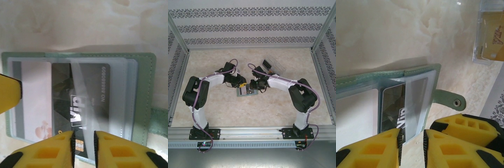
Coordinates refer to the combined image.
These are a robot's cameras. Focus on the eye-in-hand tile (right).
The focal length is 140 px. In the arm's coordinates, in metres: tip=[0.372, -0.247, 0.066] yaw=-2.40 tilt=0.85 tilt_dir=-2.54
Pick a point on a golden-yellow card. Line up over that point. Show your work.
Golden-yellow card: pixel (500, 35)
Going straight down, the gripper lands at: (379, 110)
Offset right in the image ≈ 0.222 m
Offset up in the image ≈ 0.030 m
Image right, in the arm's axes = (cos(yaw), sin(yaw)) = (cos(-2.40), sin(-2.40)) = (-0.737, -0.675)
Image up, in the arm's axes = (-sin(yaw), cos(yaw)) = (0.675, -0.737)
Move = offset right × image right + offset up × image up = 0.222 × (-0.737, -0.675) + 0.030 × (0.675, -0.737) = (-0.143, -0.172) m
New position = tip + move = (0.372, -0.247) + (-0.143, -0.172) = (0.229, -0.419) m
Distance to move = √((-0.143)² + (-0.172)²) = 0.224 m
Already lined up (within 0.02 m)? 0.224 ≥ 0.02, so no
